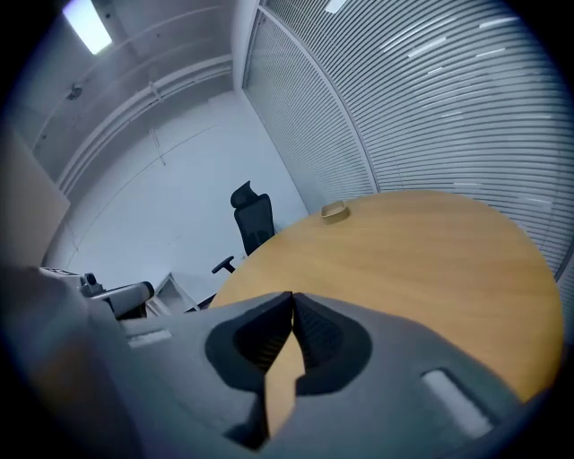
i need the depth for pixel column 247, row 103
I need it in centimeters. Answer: 143.4cm
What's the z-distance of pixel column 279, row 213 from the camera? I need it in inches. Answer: 71.8in
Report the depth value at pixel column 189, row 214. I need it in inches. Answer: 62.8in
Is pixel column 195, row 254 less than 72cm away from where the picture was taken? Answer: No
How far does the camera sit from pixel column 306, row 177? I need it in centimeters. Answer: 145.1cm
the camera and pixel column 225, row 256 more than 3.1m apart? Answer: No
